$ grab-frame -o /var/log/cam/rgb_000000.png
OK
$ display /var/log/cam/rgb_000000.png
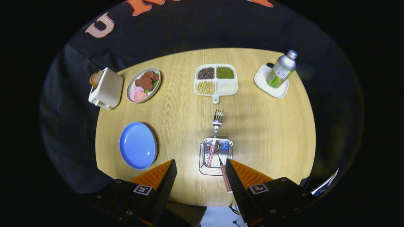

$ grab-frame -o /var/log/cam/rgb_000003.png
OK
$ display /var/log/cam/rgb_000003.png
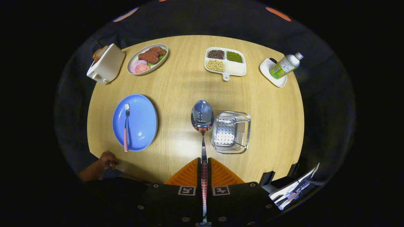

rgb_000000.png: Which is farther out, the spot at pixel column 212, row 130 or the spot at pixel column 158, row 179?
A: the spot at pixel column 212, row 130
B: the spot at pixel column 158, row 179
A: the spot at pixel column 212, row 130
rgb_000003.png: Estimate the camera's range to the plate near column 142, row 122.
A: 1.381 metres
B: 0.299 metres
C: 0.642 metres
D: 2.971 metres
B: 0.299 metres
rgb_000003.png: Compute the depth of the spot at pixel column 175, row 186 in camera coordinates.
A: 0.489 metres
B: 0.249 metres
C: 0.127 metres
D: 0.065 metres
D: 0.065 metres
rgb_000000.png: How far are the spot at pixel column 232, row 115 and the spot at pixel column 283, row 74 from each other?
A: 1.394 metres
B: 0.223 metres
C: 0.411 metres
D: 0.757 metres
B: 0.223 metres
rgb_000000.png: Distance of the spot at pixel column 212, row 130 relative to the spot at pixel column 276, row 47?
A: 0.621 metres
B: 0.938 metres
A: 0.621 metres
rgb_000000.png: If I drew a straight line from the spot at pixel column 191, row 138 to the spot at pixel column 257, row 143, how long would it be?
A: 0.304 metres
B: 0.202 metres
B: 0.202 metres
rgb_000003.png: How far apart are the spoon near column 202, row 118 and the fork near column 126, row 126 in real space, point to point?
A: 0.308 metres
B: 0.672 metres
A: 0.308 metres
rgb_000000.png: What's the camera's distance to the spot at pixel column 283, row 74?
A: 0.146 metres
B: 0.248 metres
B: 0.248 metres
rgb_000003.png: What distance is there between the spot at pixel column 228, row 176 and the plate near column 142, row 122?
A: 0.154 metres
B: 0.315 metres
B: 0.315 metres
